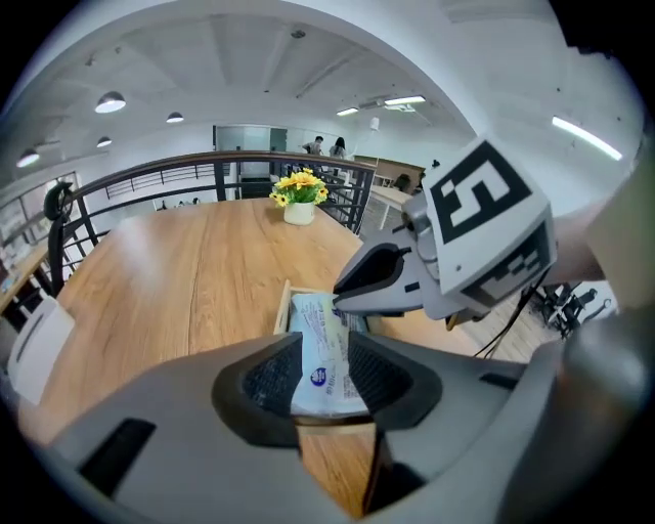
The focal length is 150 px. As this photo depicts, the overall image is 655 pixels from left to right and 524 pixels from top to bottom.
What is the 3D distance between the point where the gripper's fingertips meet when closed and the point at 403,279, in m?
0.07

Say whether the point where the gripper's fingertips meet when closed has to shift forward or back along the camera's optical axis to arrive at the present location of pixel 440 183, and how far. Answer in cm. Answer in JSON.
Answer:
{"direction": "back", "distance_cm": 2.4}

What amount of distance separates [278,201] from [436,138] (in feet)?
17.08

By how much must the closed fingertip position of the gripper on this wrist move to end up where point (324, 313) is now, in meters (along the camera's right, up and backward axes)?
(-0.011, -0.007, -0.056)

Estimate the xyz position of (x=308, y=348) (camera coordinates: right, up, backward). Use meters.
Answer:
(-0.018, -0.087, -0.138)

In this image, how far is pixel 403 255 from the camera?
5.33 inches

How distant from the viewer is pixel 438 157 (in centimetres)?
323.2

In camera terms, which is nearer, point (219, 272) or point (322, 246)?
point (219, 272)

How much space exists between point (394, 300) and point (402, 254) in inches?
1.76

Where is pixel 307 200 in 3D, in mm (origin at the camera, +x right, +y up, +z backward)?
(-66, 198, -494)

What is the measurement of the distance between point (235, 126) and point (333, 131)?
3.52 metres

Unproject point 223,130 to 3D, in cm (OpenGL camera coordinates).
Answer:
(-355.0, 442.1, -375.6)

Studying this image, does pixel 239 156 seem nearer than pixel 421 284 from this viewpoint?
No

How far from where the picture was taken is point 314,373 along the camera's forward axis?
12.3 cm

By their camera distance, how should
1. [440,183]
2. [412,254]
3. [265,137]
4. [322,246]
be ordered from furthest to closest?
[265,137] → [322,246] → [412,254] → [440,183]

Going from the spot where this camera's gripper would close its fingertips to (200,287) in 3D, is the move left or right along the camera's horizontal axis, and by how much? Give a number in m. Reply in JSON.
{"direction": "left", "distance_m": 0.259}

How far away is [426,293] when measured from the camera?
0.10 metres

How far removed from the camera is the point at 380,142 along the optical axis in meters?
4.50

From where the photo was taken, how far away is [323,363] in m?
0.13

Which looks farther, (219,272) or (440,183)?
(219,272)

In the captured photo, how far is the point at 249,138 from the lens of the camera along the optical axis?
4261mm

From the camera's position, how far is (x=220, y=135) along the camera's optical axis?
12.522 ft

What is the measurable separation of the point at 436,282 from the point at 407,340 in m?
0.20

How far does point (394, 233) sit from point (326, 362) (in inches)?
5.64

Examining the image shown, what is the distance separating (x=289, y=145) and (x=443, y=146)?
4987mm

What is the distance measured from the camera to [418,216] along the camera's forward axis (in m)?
0.10

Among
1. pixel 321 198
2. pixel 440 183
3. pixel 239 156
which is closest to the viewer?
pixel 440 183
